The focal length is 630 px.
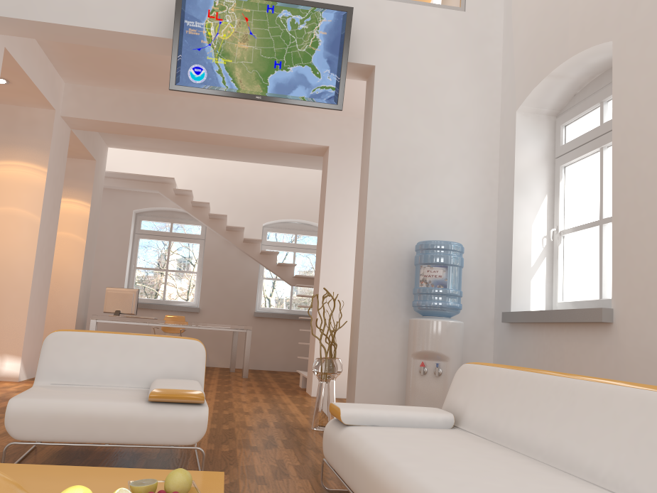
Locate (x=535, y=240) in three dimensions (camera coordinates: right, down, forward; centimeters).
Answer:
(163, -5, 499)

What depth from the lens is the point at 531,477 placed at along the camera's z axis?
191 centimetres

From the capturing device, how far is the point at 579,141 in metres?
4.73

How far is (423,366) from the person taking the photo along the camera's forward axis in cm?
461

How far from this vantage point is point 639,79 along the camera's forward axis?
11.6 ft

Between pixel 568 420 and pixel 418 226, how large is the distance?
314 cm

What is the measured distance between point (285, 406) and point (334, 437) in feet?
11.5

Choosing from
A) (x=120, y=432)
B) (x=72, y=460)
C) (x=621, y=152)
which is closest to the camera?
(x=120, y=432)

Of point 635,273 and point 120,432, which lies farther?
point 635,273

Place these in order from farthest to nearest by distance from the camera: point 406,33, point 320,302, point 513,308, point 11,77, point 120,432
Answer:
point 320,302
point 11,77
point 406,33
point 513,308
point 120,432

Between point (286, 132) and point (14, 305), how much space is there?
142 inches

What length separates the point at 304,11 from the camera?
16.3 feet

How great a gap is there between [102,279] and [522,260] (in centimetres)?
804

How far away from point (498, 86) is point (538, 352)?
236cm

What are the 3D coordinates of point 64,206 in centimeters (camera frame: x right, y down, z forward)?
(-382, -58, 906)

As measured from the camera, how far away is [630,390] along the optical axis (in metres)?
1.91

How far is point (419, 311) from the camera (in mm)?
4778

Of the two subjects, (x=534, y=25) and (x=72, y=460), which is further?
(x=534, y=25)

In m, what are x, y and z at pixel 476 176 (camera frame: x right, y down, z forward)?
(1.24, -0.59, 5.30)

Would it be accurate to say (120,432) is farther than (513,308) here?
No

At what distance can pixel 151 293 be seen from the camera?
1300 cm

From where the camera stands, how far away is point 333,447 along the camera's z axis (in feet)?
9.09

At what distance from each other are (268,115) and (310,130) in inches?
21.2
